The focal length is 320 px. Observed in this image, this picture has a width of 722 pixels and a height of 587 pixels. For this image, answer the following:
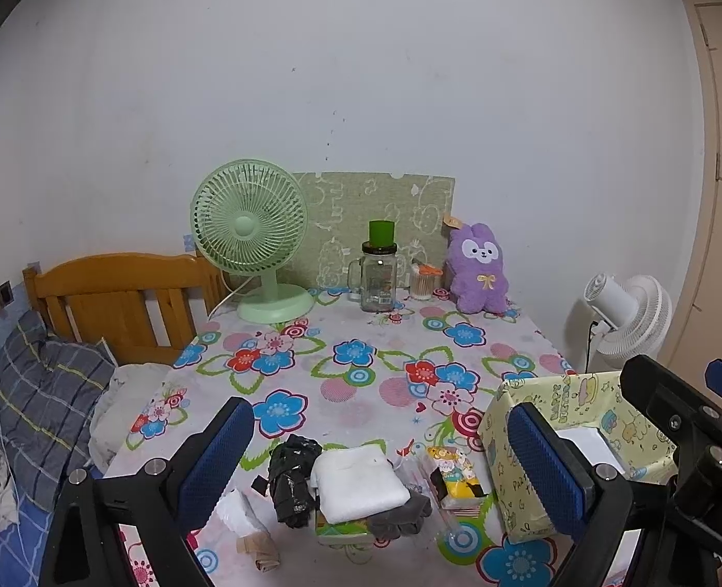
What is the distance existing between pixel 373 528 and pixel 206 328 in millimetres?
526

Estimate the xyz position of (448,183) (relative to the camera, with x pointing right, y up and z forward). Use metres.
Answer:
(0.206, 0.266, 0.712)

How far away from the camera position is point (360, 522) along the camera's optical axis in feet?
0.742

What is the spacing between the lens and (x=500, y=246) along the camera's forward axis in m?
0.775

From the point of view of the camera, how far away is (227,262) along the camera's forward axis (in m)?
0.550

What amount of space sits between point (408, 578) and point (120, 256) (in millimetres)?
955

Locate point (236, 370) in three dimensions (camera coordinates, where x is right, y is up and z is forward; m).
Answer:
(-0.205, -0.123, 0.484)

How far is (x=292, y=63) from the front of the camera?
0.584 m

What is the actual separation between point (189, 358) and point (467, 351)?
19.64 inches

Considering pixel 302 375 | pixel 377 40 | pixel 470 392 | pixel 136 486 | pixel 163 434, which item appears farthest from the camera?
pixel 377 40

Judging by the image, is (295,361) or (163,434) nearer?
(163,434)

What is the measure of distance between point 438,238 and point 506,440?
579 mm

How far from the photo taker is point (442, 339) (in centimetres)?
57.3

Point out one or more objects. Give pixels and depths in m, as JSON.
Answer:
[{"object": "beige roll", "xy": [258, 549], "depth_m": 0.201}, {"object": "folded white cloth", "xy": [359, 482], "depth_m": 0.240}, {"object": "purple plush rabbit", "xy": [477, 270], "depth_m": 0.663}, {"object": "wooden bed headboard", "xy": [119, 301], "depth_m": 0.757}, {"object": "grey sock", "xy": [397, 515], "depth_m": 0.217}, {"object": "pale yellow patterned box", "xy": [558, 415], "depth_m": 0.316}]

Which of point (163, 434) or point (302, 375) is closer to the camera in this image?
point (163, 434)

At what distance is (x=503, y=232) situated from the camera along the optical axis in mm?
756

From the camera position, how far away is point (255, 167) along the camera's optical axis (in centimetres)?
48.1

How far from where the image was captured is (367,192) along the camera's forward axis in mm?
719
